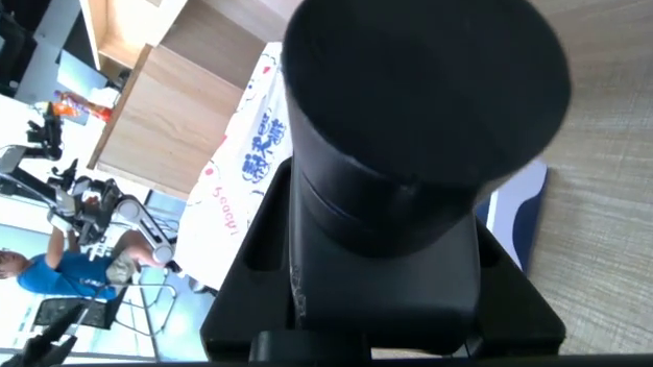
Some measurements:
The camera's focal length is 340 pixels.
Is the scanner at (520,205) nearer the camera than the shopping bag at (248,153) is? (Y/N)
=> Y
Is the surface at (154,289) nearer the camera than the surface at (380,271) is? (Y/N)
=> N
Is the surface at (144,178) nearer the camera than the surface at (92,83) is? (Y/N)
=> Y
Is the surface at (489,329) nearer the camera than the surface at (570,301) is? (Y/N)
=> Y
Give me the depth of the surface at (72,65).
=> 191.0 centimetres
What's the 3D distance the shopping bag at (248,153) to the scanner at (520,205)?
=> 37.0 centimetres
In the actual world, the surface at (92,83) is how far from the surface at (489,329)?
=> 241.9 centimetres
